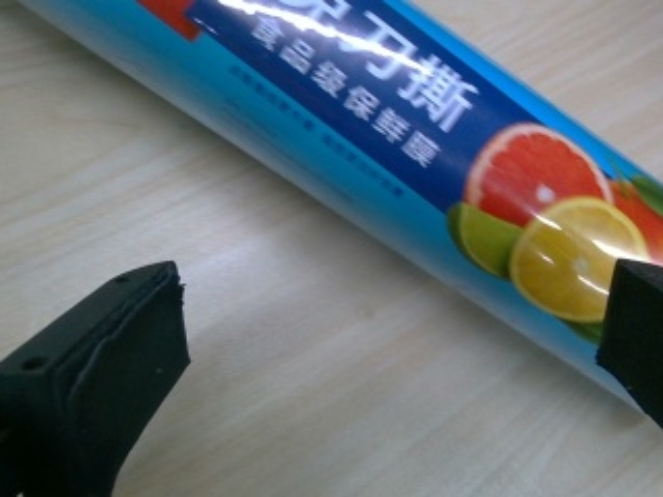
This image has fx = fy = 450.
Looking at this photo, what's the depth of the surface at <166, 433>?
~12.4 cm
Depth estimate for the roll near <407, 145>, please.
~11.3 cm
Can you tell me which is farther away, the surface at <456, 189> or the surface at <639, 36>?
the surface at <639, 36>
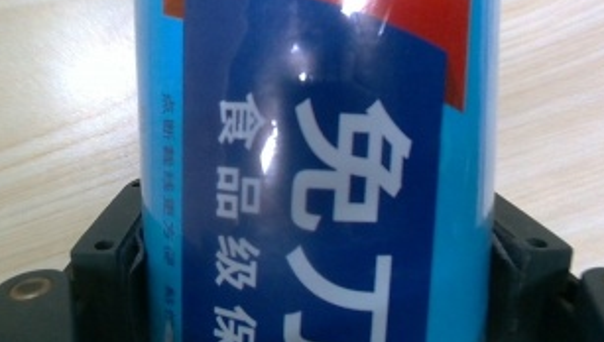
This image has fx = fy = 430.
Looking at this photo, what's the depth of the surface at <154, 26>?
~6.1 cm
Depth estimate for the box near <315, 134>, please.
~5.7 cm
Can you tell me which is farther away, the surface at <597, 197> or the surface at <374, 81>?
the surface at <597, 197>
